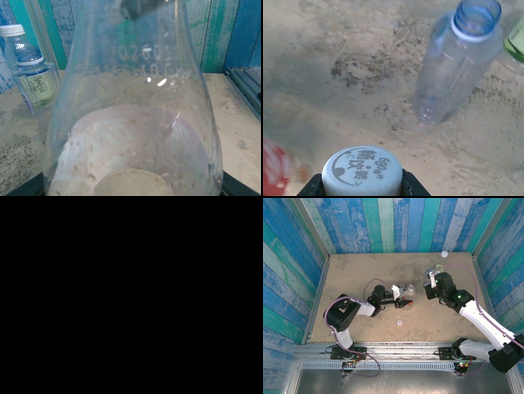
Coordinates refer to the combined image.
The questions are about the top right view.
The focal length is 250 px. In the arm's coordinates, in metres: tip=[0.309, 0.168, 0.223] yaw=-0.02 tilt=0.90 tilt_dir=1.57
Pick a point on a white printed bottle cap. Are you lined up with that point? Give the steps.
White printed bottle cap: at (363, 183)
Going straight down, the gripper lands at: (363, 186)
Gap right in the picture ≈ 0.000 m
Gap up in the picture ≈ 0.000 m
Picture right, in the arm's axes = (cos(yaw), sin(yaw)) = (cos(-0.02), sin(-0.02)) = (1.000, -0.020)
Picture up, in the arm's axes = (-sin(yaw), cos(yaw)) = (0.020, 1.000)
Move = gap right × picture right + gap up × picture up = 0.000 × (1.000, -0.020) + 0.000 × (0.020, 1.000) = (0.000, 0.000) m
Target = tip + move = (0.309, 0.168) + (0.000, 0.000) = (0.309, 0.168) m
Length of the move = √(0.000² + 0.000²) = 0.000 m
Lined up (within 0.02 m)? 0.000 < 0.02, so yes
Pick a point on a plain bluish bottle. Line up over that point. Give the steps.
Plain bluish bottle: at (459, 54)
Going straight down, the gripper lands at: (363, 186)
Gap right in the picture ≈ 0.072 m
Gap up in the picture ≈ 0.099 m
Picture right, in the arm's axes = (cos(yaw), sin(yaw)) = (cos(-0.02), sin(-0.02)) = (1.000, -0.020)
Picture up, in the arm's axes = (-sin(yaw), cos(yaw)) = (0.020, 1.000)
Move = gap right × picture right + gap up × picture up = 0.072 × (1.000, -0.020) + 0.099 × (0.020, 1.000) = (0.074, 0.098) m
Target = tip + move = (0.309, 0.168) + (0.074, 0.098) = (0.383, 0.266) m
Length of the move = √(0.074² + 0.098²) = 0.123 m
Already lined up (within 0.02 m)? 0.123 ≥ 0.02, so no
